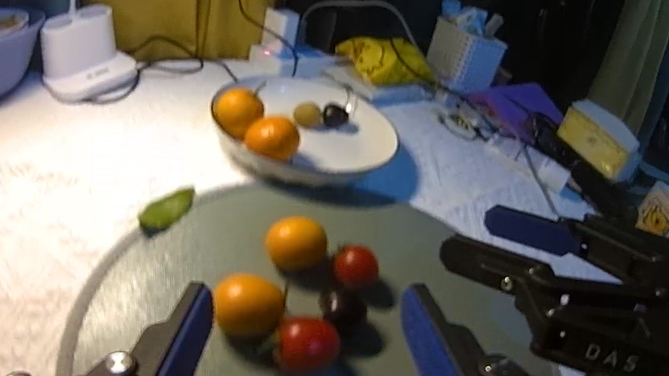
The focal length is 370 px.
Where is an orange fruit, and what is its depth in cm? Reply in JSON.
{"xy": [248, 304], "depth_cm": 17.0}
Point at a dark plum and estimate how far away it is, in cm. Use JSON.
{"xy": [344, 307], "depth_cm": 19.1}
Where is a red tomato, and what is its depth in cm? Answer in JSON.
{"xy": [309, 344], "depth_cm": 16.4}
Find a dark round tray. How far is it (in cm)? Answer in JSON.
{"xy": [428, 244], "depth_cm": 27.6}
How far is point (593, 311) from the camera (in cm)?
8.9
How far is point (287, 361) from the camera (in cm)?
16.1
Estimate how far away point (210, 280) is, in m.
0.209
